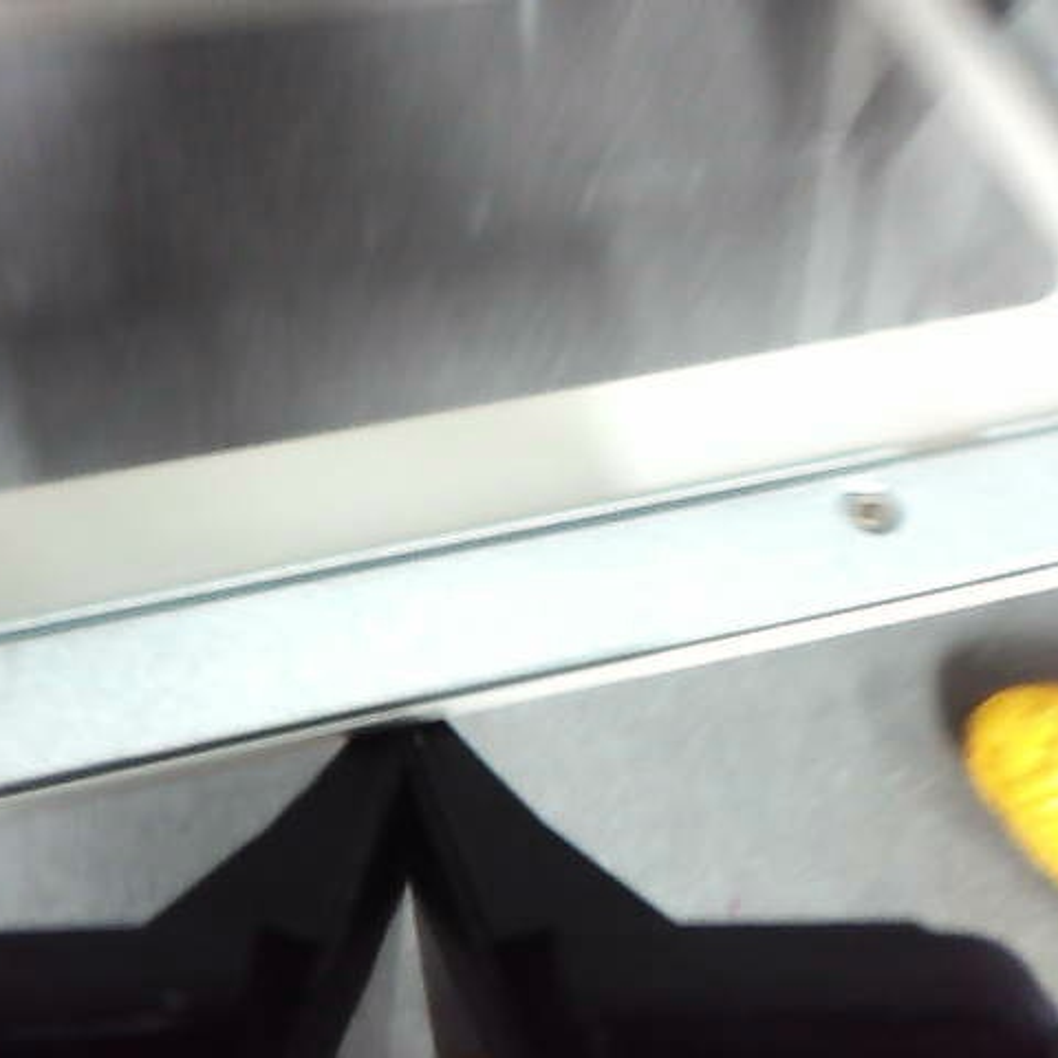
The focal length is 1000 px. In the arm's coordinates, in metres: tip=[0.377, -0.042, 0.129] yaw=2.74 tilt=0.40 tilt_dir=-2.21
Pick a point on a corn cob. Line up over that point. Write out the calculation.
Corn cob: at (1039, 774)
Going straight down, the gripper lands at: (358, 662)
Offset right in the picture ≈ 0.161 m
Offset up in the picture ≈ -0.027 m
Picture right, in the arm's axes = (cos(yaw), sin(yaw)) = (cos(2.74), sin(2.74)) = (-0.920, 0.391)
Picture up, in the arm's axes = (-sin(yaw), cos(yaw)) = (-0.391, -0.920)
Move = offset right * picture right + offset up * picture up = 0.161 * (-0.920, 0.391) + (-0.027) * (-0.391, -0.920) = (-0.138, 0.088) m
Target = tip + move = (0.377, -0.042) + (-0.138, 0.088) = (0.239, 0.046) m
Length of the move = sqrt((-0.138)^2 + 0.088^2) = 0.164 m
Lined up before the move (within 0.02 m)? 0.164 >= 0.02, so no
